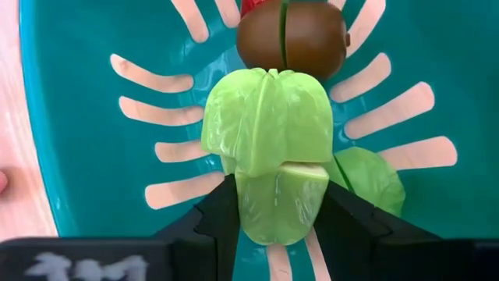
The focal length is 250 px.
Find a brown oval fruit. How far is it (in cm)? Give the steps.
Pixel: (291, 35)
Endpoints: (238, 26), (348, 45)
Size in the image = √((348 - 238)² + (45 - 26)²) = 112 px
Real size ≈ 6.2 cm
Depth = focal length · real size / size in the image = 250 · 6.2 / 112 = 13.8 cm
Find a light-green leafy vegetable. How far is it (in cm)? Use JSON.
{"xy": [268, 140], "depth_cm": 7.9}
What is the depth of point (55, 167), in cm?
8.6
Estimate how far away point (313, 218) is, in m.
0.09
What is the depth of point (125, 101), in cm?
13.5
